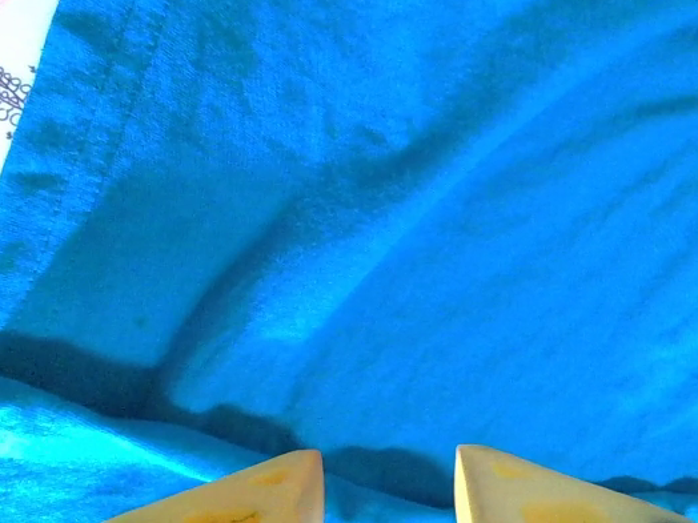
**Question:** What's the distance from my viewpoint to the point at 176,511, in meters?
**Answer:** 0.070

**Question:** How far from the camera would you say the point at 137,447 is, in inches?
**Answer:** 5.3

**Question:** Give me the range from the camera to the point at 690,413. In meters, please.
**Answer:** 0.262

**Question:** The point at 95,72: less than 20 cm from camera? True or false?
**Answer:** true

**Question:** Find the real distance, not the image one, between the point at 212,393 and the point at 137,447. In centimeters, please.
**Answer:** 2.4

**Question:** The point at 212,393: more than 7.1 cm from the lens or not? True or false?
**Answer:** true

